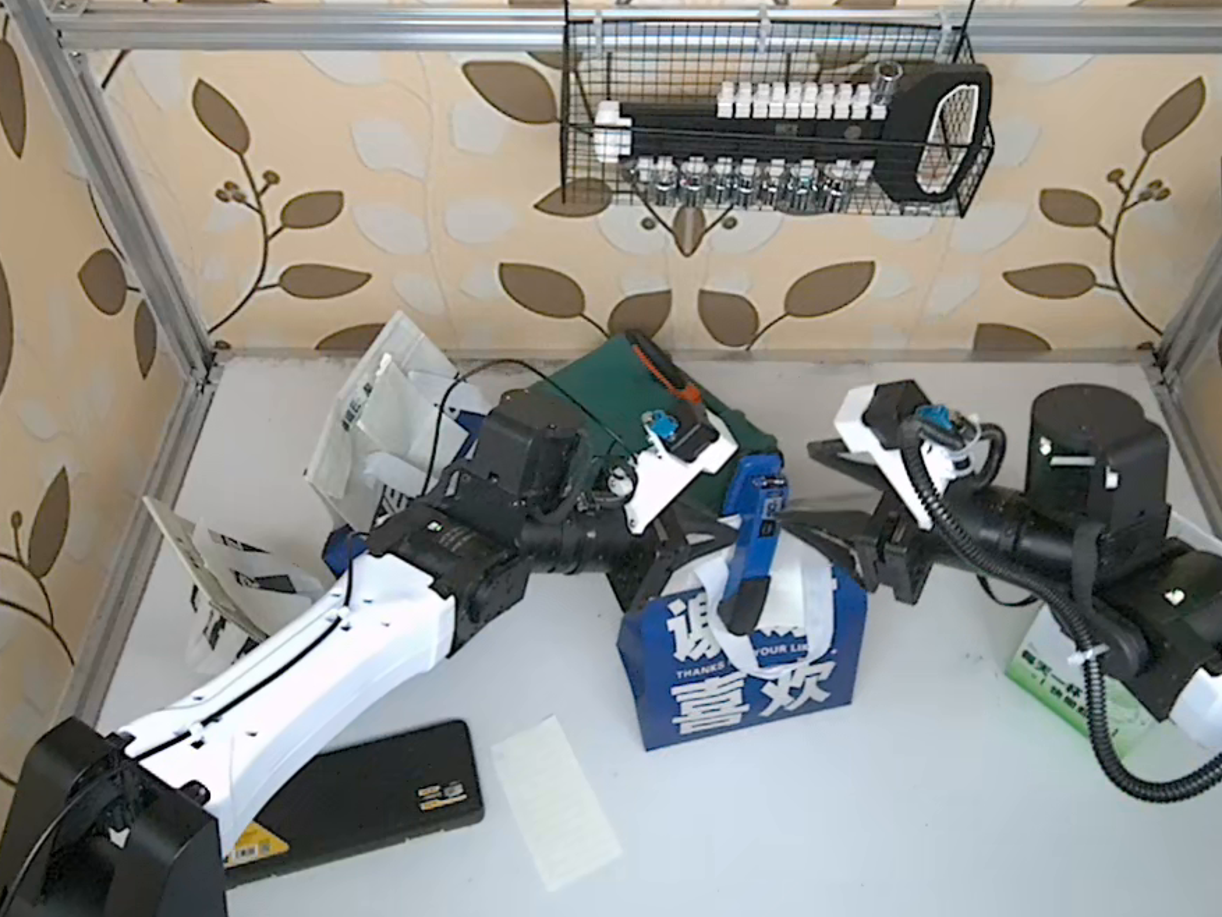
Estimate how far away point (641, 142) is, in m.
0.870
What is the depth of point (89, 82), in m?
0.990
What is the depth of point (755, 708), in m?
0.892
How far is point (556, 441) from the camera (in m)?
0.633
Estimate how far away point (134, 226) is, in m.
1.100
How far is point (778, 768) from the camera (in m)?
0.911
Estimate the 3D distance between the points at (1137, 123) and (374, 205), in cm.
78.8
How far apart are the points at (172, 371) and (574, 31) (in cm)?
65.7
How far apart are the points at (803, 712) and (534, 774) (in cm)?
24.6
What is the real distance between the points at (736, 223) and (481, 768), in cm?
62.4
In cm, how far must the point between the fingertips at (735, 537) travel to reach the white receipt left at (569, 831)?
31.1
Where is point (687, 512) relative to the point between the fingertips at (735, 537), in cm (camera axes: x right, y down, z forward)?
-3.8, -2.1, -3.7
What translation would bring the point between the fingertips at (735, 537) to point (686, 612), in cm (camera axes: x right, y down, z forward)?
-3.3, 6.6, 6.0
